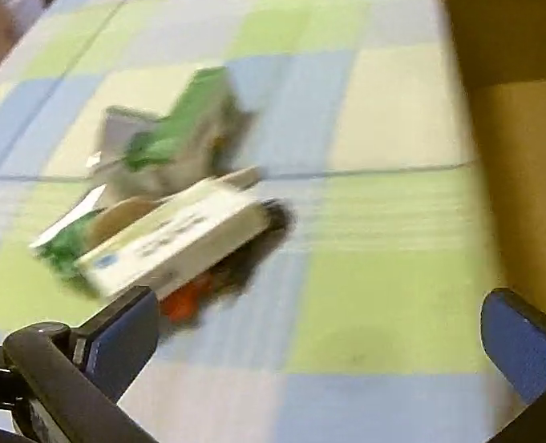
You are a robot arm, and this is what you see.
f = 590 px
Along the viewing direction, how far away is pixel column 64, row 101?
approx. 0.656 m
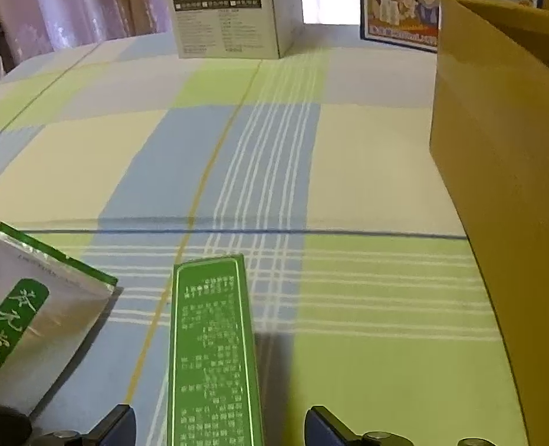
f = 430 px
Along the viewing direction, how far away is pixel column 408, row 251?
approx. 0.258 m
